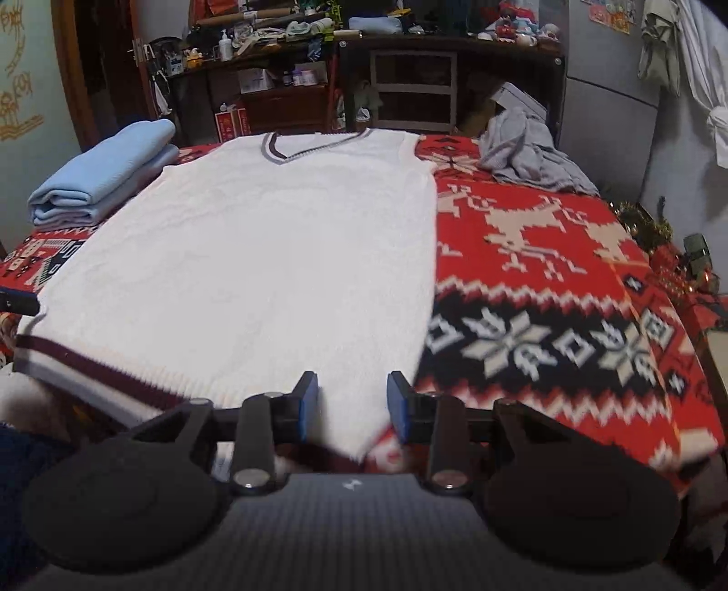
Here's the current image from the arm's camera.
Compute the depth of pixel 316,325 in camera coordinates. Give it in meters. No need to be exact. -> Around 0.21 m.
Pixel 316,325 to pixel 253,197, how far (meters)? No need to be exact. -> Close to 0.22 m.
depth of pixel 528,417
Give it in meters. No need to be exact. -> Depth: 0.08 m.
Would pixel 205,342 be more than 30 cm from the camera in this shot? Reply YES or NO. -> NO.
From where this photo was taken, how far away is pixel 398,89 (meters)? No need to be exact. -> About 1.51 m.
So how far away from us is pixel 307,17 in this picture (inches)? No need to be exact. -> Roughly 52 in from the viewpoint.
